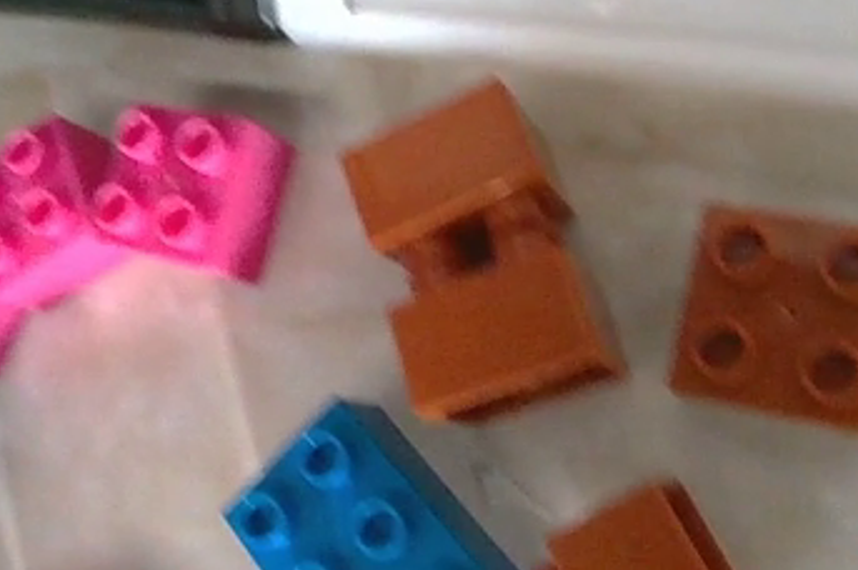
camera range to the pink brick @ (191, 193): 19.7 cm
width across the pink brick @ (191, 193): 3.5 cm
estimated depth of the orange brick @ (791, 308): 15.0 cm
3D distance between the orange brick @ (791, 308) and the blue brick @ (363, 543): 7.9 cm
